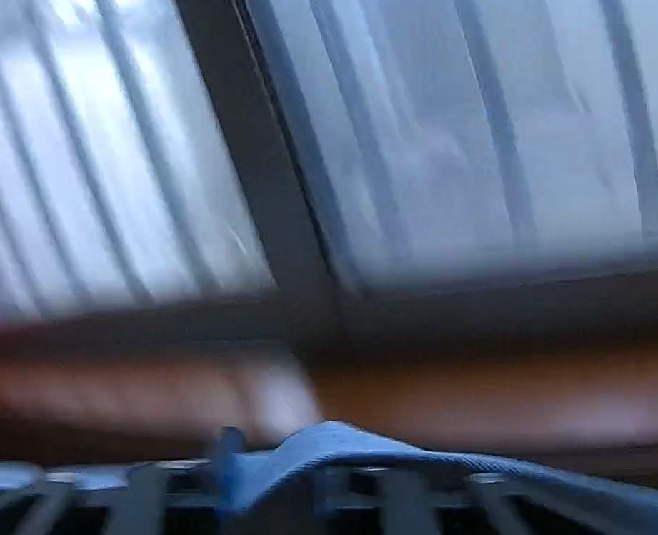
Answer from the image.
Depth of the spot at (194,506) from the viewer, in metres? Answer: 0.080 m
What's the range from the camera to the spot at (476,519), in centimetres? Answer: 7.6 cm
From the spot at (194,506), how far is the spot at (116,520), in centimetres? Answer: 1.5 cm
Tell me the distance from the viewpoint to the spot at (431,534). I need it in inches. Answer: 2.7 in
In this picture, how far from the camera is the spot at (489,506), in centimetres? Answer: 7.6 cm
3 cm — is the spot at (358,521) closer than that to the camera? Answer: no
